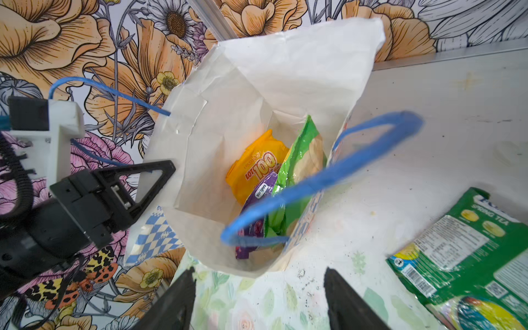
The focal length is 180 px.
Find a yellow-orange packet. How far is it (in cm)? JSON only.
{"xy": [263, 157], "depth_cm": 32.3}
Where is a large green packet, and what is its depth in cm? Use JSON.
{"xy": [462, 267], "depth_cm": 22.5}
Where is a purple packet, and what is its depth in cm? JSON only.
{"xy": [261, 193], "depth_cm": 26.9}
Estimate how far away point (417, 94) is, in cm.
36.2
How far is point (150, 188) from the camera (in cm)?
23.2
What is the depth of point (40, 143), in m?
0.175
